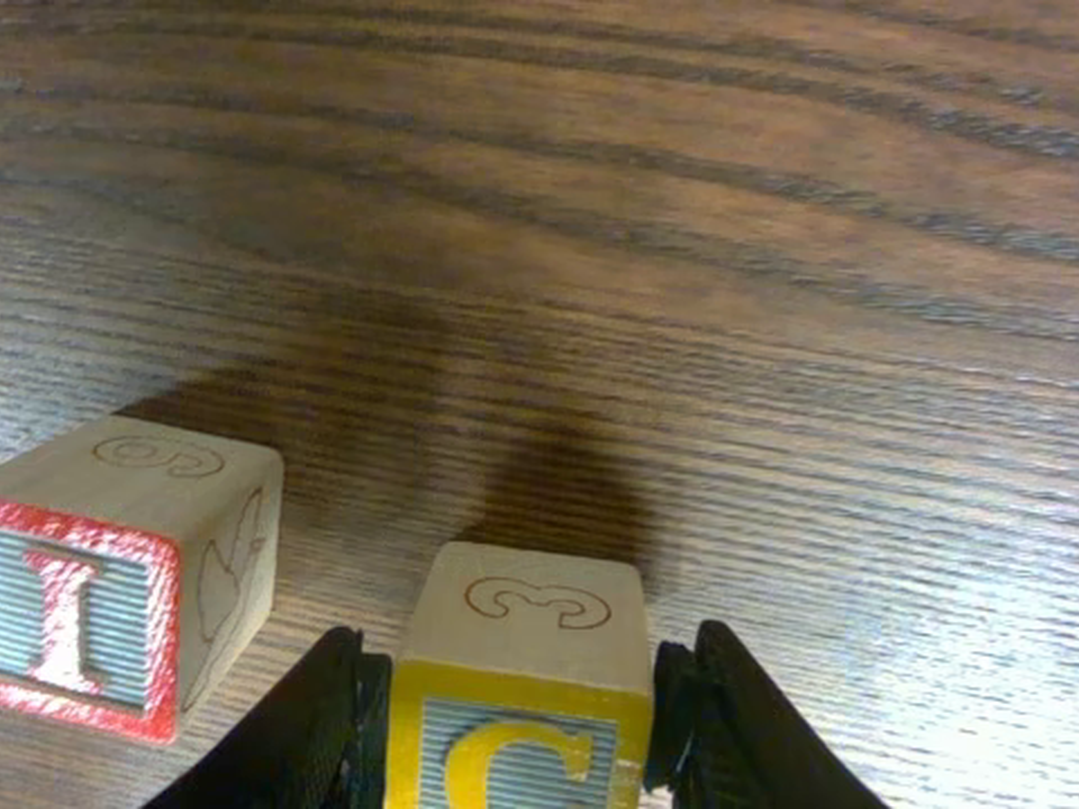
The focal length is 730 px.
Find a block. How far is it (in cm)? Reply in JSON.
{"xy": [113, 531], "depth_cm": 8.4}
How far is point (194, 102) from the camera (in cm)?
9.8
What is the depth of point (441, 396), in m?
0.104
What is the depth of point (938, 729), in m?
0.108
